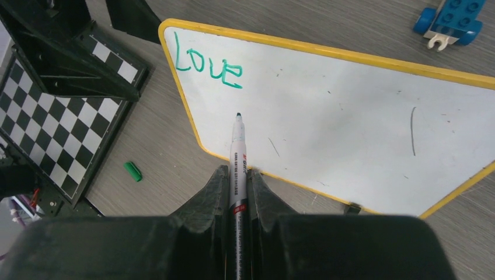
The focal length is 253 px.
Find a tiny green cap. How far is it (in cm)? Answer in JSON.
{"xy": [132, 171], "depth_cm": 45.2}
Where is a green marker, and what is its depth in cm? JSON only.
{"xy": [238, 151], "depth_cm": 14.8}
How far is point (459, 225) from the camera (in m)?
0.309
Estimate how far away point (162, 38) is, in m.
0.242
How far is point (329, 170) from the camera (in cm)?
29.6
